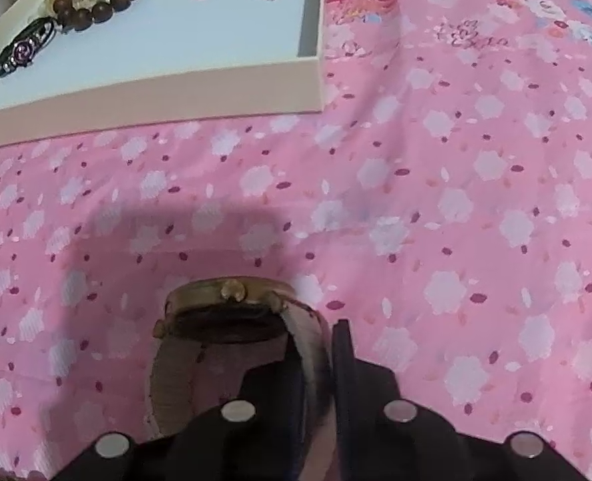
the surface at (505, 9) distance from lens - 22.5 cm
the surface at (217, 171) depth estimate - 18.9 cm
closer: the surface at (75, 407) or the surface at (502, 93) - The surface at (75, 407)
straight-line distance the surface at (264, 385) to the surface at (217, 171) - 12.6 cm
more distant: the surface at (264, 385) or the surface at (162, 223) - The surface at (162, 223)
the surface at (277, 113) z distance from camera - 20.2 cm
